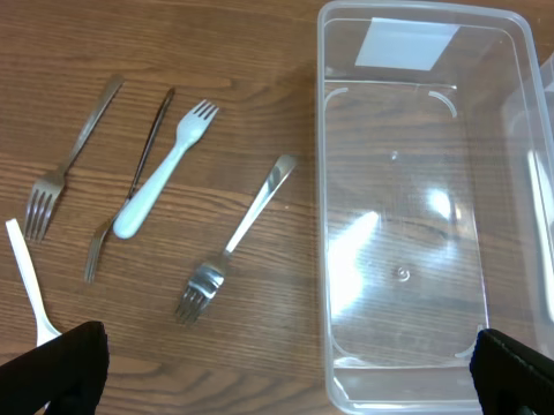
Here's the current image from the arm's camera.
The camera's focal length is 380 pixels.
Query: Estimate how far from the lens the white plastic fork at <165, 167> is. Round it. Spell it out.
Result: Fourteen inches.
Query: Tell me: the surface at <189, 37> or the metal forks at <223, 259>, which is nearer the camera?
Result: The metal forks at <223, 259>.
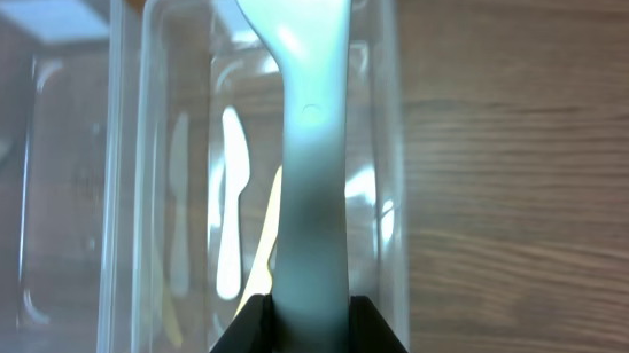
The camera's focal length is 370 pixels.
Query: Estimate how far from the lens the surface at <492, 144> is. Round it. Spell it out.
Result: Thirteen inches.
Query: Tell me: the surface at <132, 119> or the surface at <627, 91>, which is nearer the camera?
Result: The surface at <627, 91>.
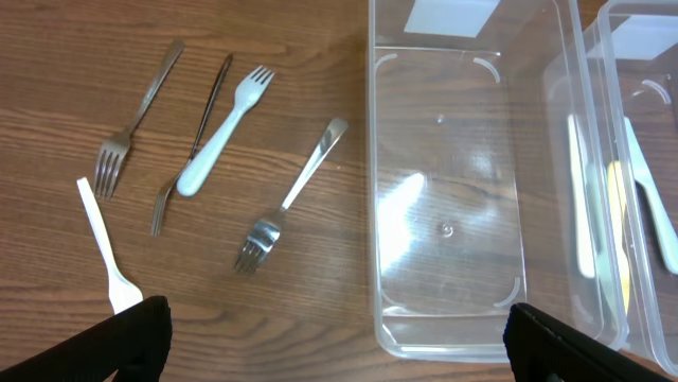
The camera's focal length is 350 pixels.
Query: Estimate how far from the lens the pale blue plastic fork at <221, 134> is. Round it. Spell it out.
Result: Fourteen inches.
